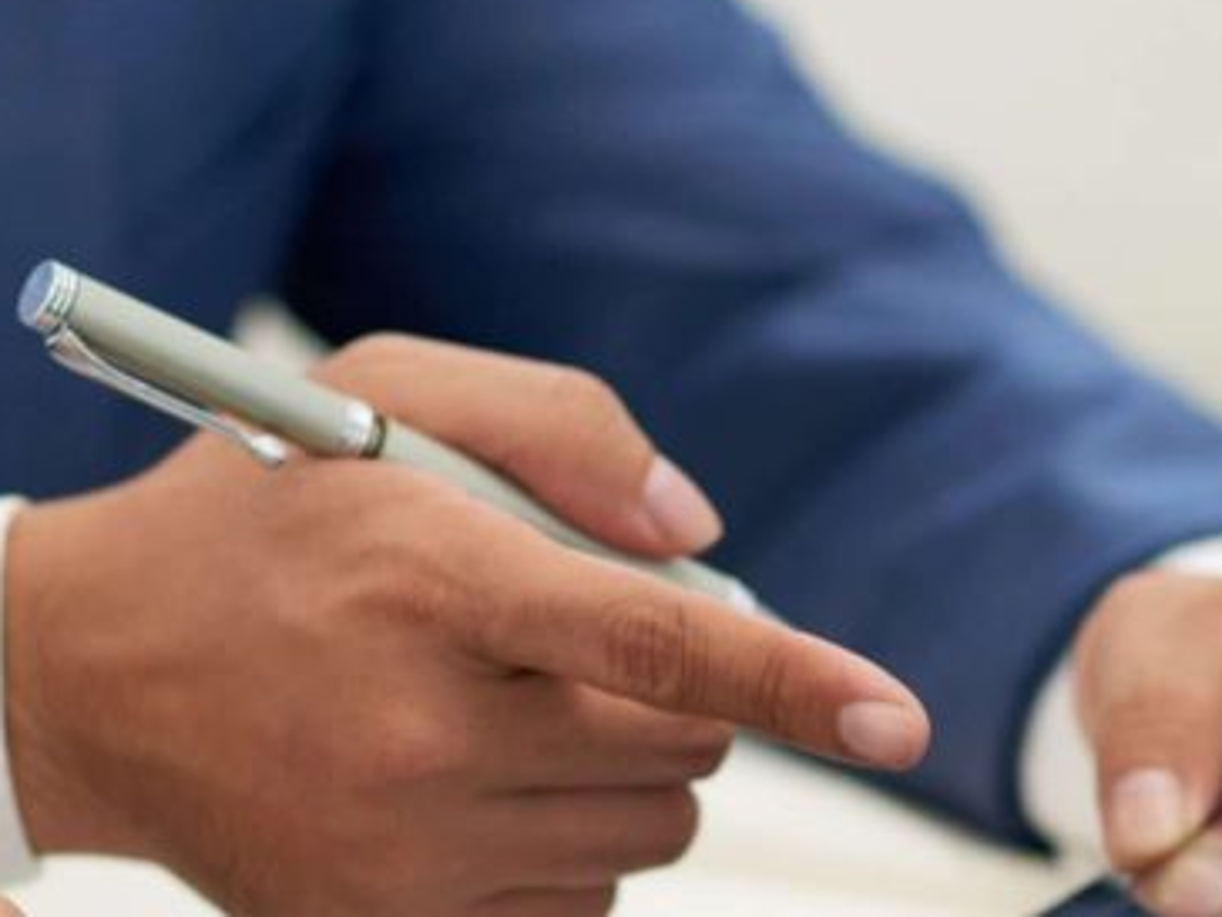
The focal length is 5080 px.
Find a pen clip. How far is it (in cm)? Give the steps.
Position in the image: (159, 394)
Edges: (41, 337), (290, 461)
Apparent size = sqrt((290 - 41)^2 + (461 - 337)^2) = 278 px
Physical size: about 4.5 cm
Depth = focal length * physical size / apparent size = 5080 * 4.5 / 278 = 82.2 cm
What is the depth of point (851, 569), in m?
1.187
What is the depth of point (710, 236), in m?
1.278
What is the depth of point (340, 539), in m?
0.864
